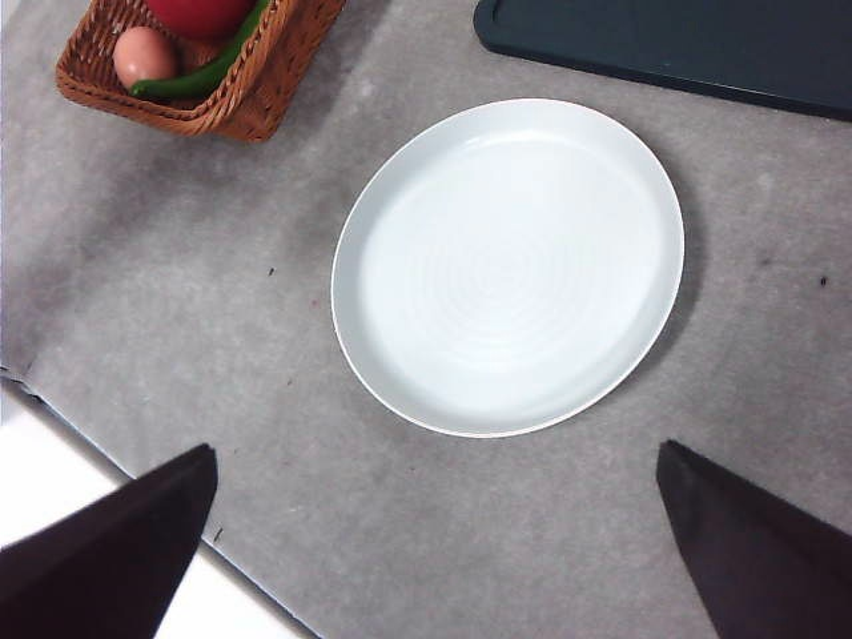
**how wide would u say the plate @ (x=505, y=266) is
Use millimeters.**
186 mm.

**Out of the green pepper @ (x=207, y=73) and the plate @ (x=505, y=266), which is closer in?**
The plate.

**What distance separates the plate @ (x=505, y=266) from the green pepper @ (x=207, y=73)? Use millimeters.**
252 mm.

